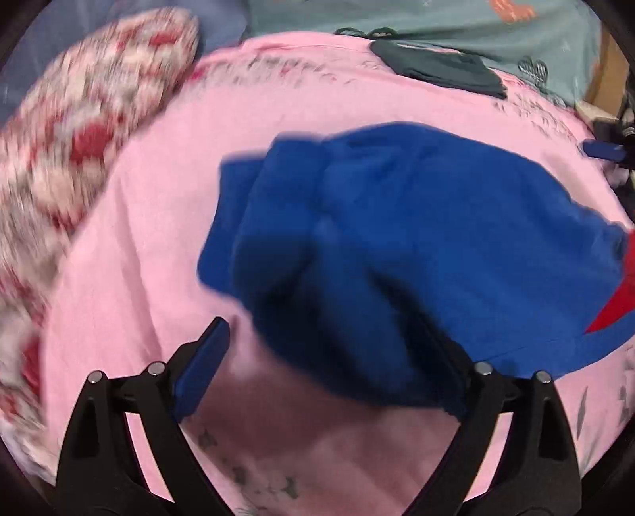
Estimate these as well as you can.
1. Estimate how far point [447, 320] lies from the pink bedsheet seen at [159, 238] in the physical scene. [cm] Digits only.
19.6
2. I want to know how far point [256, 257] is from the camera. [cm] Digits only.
11.0
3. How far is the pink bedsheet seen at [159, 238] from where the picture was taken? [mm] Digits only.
158
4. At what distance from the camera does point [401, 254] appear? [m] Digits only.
0.117
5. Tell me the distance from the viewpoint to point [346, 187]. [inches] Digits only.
4.9
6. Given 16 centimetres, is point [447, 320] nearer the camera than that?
yes
